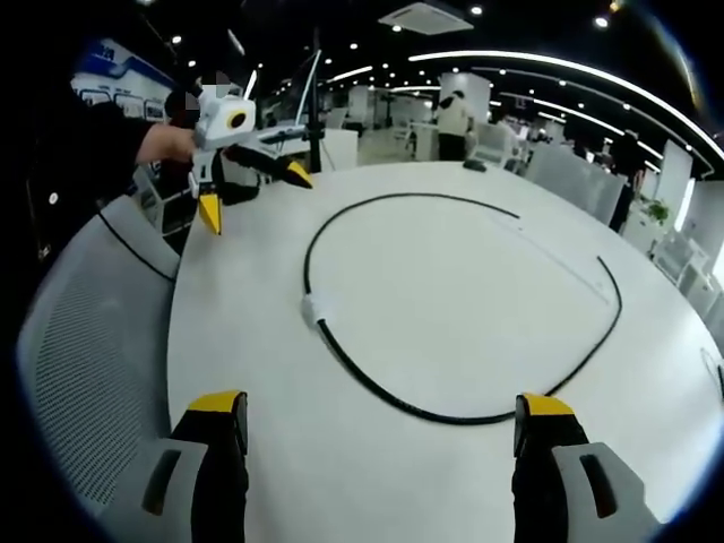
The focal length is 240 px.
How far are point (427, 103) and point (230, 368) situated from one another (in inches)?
246.86

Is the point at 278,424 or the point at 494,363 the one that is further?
the point at 494,363

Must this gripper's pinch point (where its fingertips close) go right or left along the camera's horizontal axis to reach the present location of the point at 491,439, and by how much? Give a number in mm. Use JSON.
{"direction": "right", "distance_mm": 87}

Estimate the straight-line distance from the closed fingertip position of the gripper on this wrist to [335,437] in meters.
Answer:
0.060

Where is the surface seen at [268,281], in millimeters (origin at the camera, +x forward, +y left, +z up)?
(272, 125, 0)

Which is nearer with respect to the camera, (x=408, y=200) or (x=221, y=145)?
(x=221, y=145)

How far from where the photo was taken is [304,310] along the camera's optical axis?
0.237 m

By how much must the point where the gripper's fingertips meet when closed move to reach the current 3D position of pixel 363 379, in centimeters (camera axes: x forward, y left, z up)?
(5.5, 1.0, -1.7)

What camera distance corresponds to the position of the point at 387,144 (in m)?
4.399

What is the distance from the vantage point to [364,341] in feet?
0.694

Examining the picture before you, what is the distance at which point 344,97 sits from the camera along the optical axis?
172.25 inches

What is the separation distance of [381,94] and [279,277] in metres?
6.043

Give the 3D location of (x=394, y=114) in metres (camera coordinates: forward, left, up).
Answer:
(4.676, -0.540, 3.940)

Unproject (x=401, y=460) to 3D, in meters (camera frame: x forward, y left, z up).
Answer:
(0.130, -0.020, -0.124)

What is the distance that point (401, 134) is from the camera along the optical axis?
3853 mm

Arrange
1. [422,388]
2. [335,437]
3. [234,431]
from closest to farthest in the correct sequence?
1. [234,431]
2. [335,437]
3. [422,388]

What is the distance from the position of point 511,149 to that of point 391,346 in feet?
9.565

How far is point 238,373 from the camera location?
175 millimetres

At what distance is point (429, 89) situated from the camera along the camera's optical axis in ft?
13.987

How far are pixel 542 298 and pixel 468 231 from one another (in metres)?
0.177

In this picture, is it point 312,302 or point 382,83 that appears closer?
point 312,302

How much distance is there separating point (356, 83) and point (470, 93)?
2.623 meters

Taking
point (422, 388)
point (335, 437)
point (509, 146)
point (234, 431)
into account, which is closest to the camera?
point (234, 431)

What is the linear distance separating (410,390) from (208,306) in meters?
0.238

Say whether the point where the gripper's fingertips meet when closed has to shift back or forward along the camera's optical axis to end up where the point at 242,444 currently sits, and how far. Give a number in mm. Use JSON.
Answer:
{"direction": "back", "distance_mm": 54}

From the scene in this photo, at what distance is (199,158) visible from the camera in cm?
20.6

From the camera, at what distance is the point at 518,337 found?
0.695 feet
